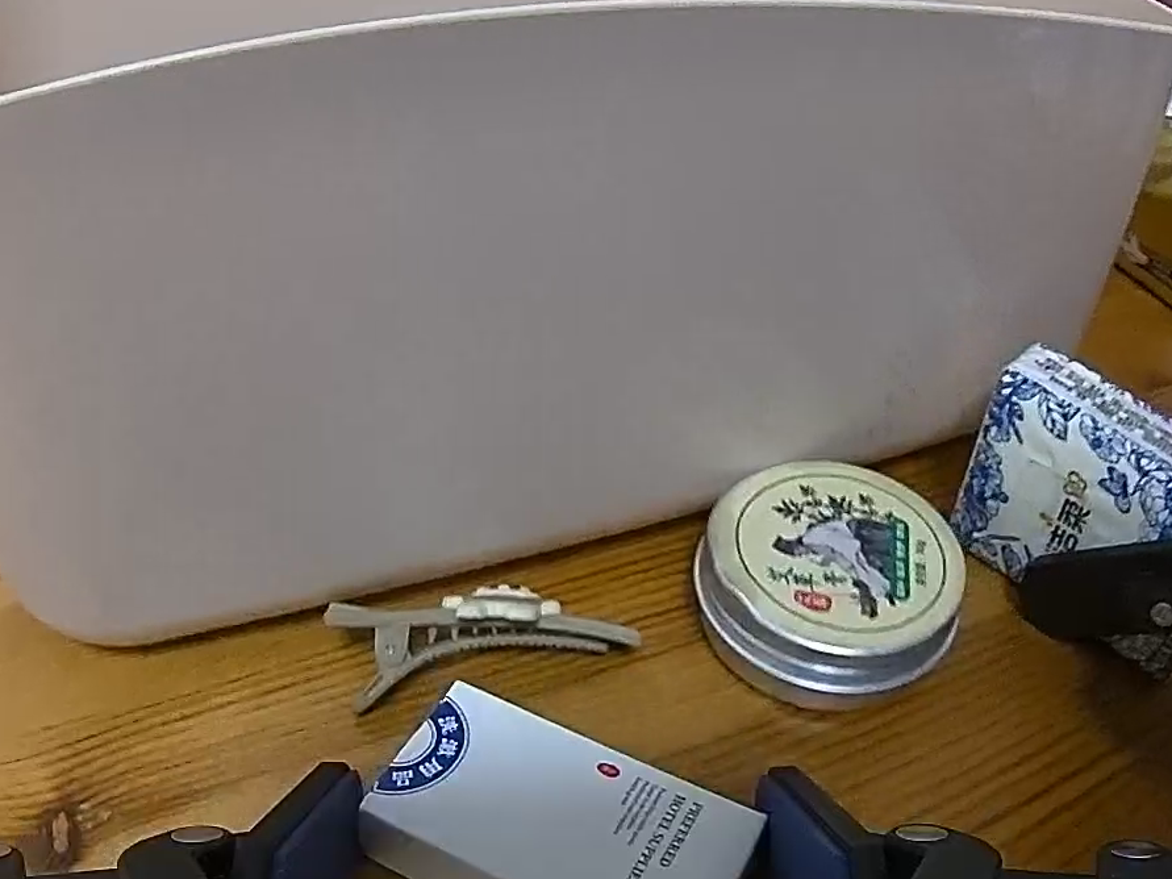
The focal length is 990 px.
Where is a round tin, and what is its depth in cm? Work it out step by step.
Pixel: (828, 578)
Opposite edges: (695, 583), (966, 583)
Span in pixels = 966 - 695 = 271 px
Actual span ≈ 5.4 cm
Distance = focal length · actual span / span in pixels = 990 · 5.4 / 271 = 19.7 cm
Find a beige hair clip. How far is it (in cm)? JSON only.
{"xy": [482, 617], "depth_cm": 18.5}
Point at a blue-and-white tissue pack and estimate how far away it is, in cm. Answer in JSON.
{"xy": [1092, 479], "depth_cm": 17.9}
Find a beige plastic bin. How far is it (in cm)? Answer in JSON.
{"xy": [487, 270], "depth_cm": 14.4}
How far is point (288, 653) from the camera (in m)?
0.194
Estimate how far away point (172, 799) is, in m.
0.169
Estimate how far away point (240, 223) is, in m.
0.124
